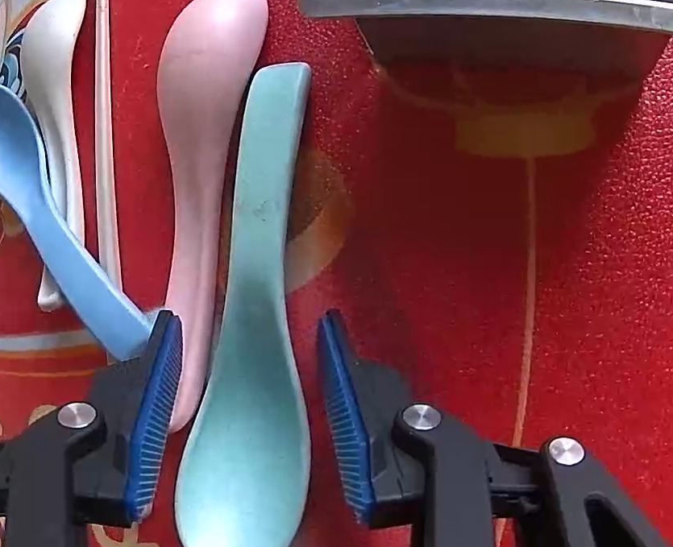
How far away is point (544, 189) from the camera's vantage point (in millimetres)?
122

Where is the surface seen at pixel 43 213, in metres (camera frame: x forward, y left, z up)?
(0.150, 0.101, 0.018)

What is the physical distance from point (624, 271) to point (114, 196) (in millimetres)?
163

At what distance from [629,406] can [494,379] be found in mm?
40

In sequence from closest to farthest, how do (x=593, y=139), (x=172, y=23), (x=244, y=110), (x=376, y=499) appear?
(x=376, y=499) → (x=593, y=139) → (x=244, y=110) → (x=172, y=23)

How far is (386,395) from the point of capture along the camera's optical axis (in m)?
0.095

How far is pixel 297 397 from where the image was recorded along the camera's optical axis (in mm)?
131

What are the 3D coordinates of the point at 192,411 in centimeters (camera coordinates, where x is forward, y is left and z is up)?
(14.2, 4.2, -4.3)

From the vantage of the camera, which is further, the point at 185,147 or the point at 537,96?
the point at 185,147

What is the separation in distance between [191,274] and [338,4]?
8.8 centimetres

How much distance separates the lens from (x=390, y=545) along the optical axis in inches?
5.01

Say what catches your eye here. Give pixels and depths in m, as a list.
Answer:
- mint-green spoon (251, 346): 0.133 m
- pink spoon (202, 112): 0.138 m
- long stainless-steel divided utensil tray (508, 3): 0.086 m
- round desk (613, 225): 0.115 m

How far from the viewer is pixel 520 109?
0.124 metres

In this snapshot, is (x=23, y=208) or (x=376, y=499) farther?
(x=23, y=208)

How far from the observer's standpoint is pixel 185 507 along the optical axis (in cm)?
12.7

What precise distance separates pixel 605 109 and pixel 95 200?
172mm

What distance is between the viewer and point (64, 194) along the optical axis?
0.164 m

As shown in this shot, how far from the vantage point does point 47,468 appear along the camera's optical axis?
6.2cm
